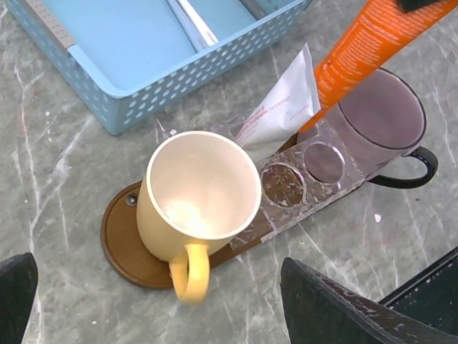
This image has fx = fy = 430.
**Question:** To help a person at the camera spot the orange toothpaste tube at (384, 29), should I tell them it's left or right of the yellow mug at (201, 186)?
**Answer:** right

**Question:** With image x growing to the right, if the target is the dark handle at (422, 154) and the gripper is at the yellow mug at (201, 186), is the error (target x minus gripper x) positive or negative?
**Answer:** positive

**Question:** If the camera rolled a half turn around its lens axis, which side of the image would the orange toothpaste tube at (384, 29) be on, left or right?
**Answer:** left

